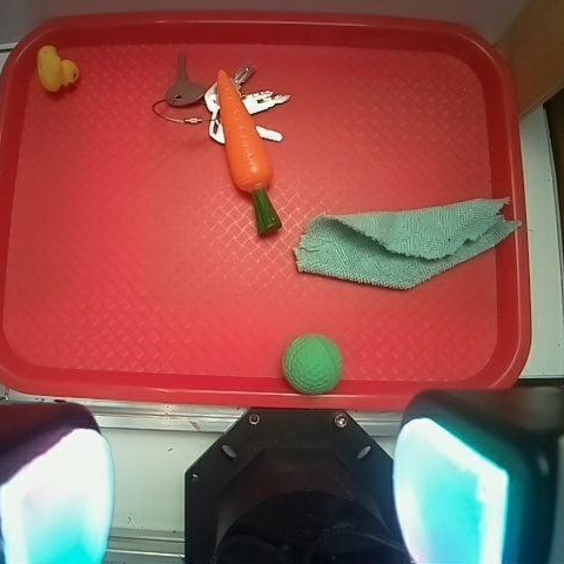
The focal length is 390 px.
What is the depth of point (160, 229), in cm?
29.5
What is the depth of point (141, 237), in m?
0.295
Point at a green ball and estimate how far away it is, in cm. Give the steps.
Pixel: (313, 363)
Edges: (282, 364), (342, 364)
Apparent size = 342 - 282 = 60 px
Physical size ≈ 4.0 cm
Depth = focal length × physical size / apparent size = 390 × 4.0 / 60 = 26.0 cm
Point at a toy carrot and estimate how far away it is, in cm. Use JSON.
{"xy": [243, 148], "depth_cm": 28.0}
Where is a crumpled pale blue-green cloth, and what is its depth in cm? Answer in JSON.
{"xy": [407, 244], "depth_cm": 27.9}
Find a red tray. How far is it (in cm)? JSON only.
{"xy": [118, 304], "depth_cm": 29.1}
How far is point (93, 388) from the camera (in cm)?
27.4
